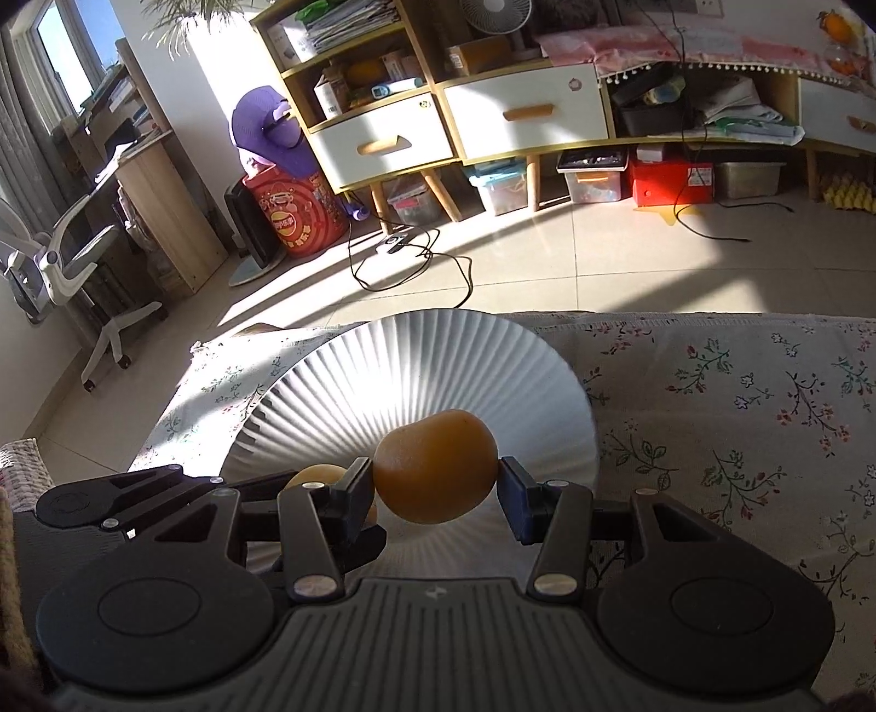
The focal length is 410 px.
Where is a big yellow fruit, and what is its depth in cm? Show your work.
Pixel: (436, 468)
Endpoints: (418, 420), (455, 517)
Span in pixels = √((455 − 418)² + (517 − 420)²) = 104 px
Physical span ≈ 3.6 cm
Distance = focal length × physical span ÷ span in pixels = 410 × 3.6 ÷ 104 = 14.2 cm
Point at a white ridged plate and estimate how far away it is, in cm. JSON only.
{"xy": [390, 372], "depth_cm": 25.3}
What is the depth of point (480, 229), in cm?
103.6
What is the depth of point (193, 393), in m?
0.35
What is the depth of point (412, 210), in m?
1.12
